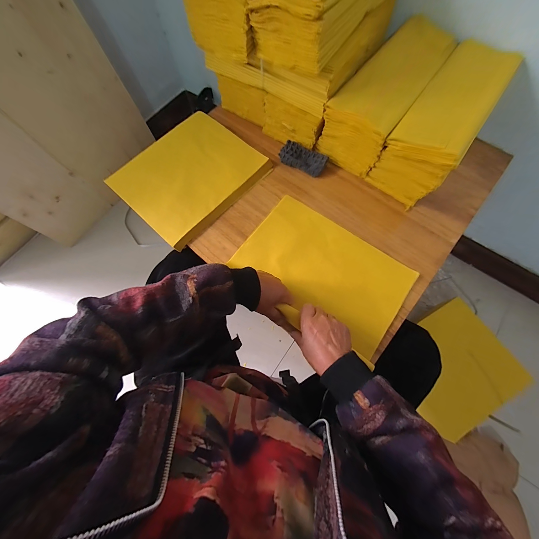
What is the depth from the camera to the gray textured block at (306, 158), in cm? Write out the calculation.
Edges: (280, 149), (324, 168)
Actual size parallel to the image plane ≈ 11.4 cm
Apparent size = √((324 − 280)² + (168 − 149)²) = 48 px
Focal length ≈ 230 px
Depth = focal length × actual size ÷ apparent size = 230 × 11.4 ÷ 48 = 54.6 cm
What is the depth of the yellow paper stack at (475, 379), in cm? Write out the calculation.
Edges: (418, 323), (491, 414)
Actual size parallel to the image plane ≈ 36.5 cm
Apparent size = √((491 − 418)² + (414 − 323)²) = 117 px
Depth = focal length × actual size ÷ apparent size = 230 × 36.5 ÷ 117 = 71.8 cm
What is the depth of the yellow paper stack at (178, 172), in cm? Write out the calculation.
Edges: (141, 218), (232, 132)
Actual size parallel to the image plane ≈ 29.2 cm
Apparent size = √((232 − 141)² + (218 − 132)²) = 125 px
Depth = focal length × actual size ÷ apparent size = 230 × 29.2 ÷ 125 = 53.7 cm
